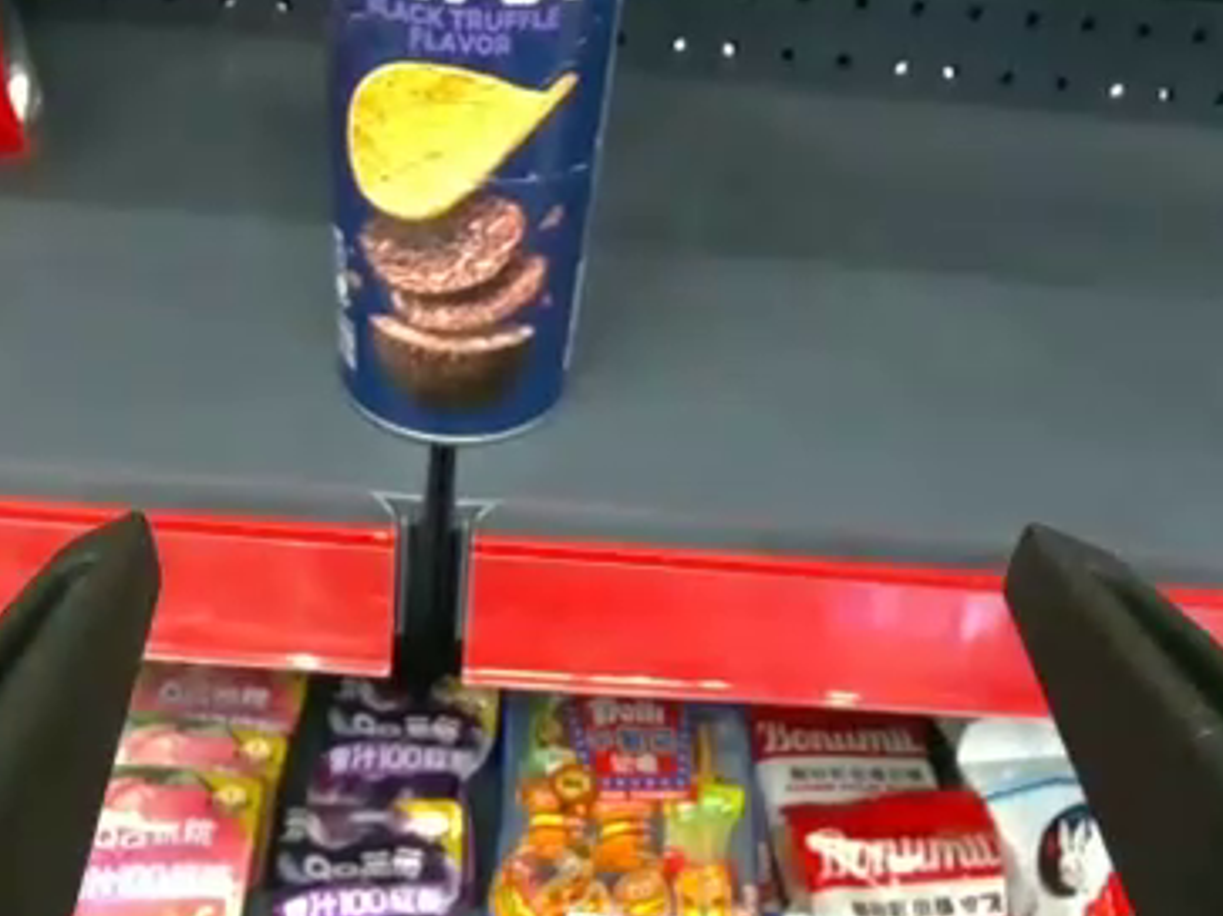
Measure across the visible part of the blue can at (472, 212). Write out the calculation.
Actual size ≈ 6.0 cm
Opposite edges: (335, 212), (587, 212)
Apparent size = 587 - 335 = 252 px
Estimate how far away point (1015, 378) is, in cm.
34.8
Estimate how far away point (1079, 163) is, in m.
0.46
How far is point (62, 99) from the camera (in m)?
0.41
